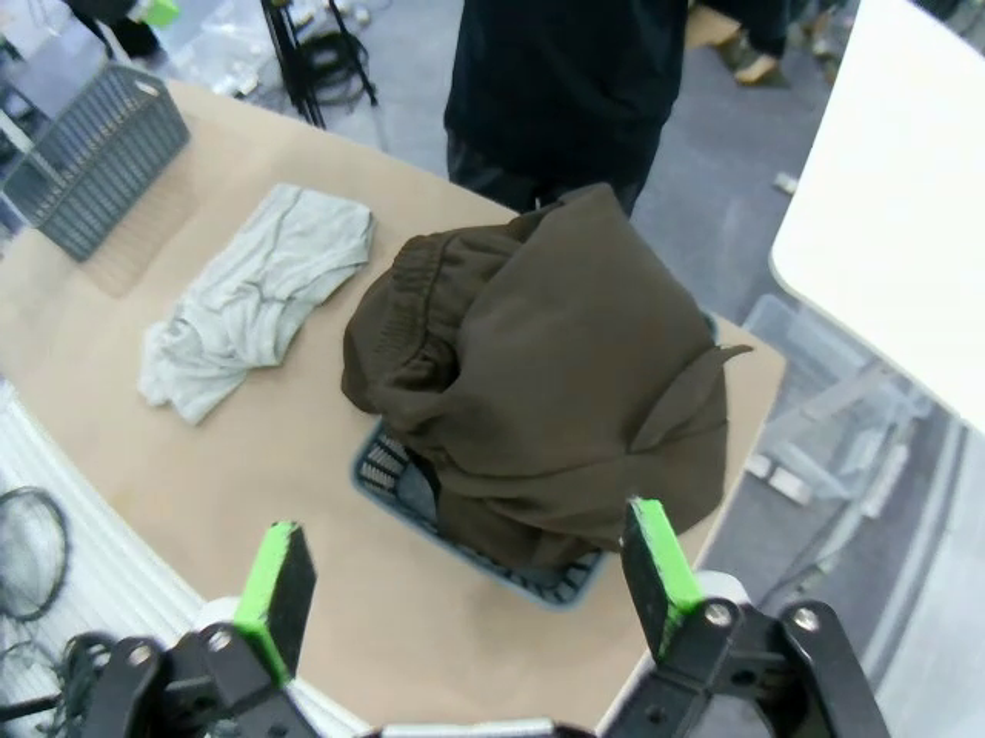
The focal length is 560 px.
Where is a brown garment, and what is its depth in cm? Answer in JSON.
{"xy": [537, 386], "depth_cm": 35.6}
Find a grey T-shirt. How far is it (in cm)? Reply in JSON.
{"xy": [254, 300], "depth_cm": 62.8}
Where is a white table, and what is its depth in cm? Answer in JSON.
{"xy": [910, 200], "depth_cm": 69.8}
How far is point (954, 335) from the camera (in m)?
0.619
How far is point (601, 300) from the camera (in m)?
0.374
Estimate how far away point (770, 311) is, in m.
1.435
